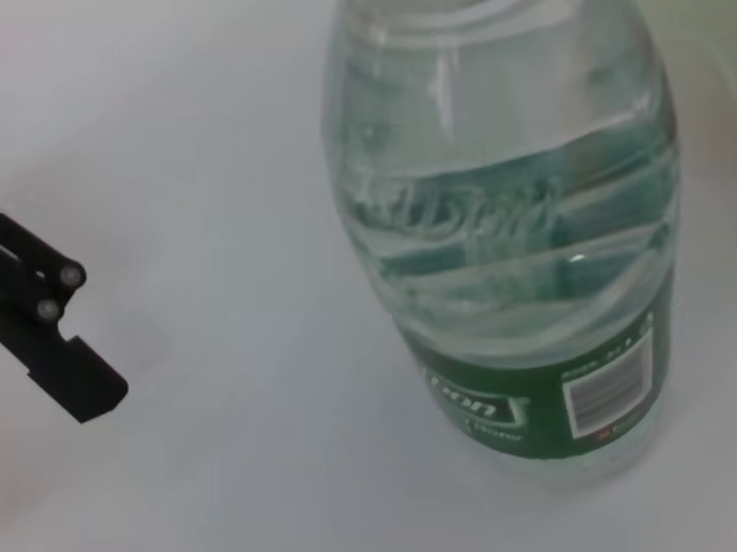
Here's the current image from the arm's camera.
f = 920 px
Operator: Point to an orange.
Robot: I don't see any orange in this image.
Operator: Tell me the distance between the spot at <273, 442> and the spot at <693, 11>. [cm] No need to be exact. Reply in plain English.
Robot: The direct distance between the spot at <273, 442> and the spot at <693, 11> works out to 19 cm.
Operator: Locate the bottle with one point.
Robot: <515, 241>
